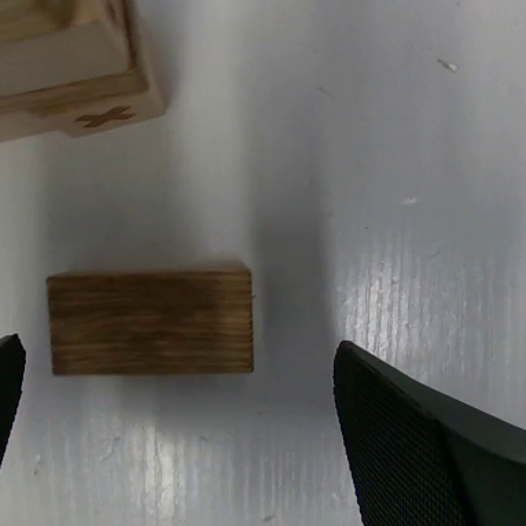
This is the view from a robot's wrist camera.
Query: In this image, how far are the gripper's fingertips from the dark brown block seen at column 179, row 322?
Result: 0.9cm
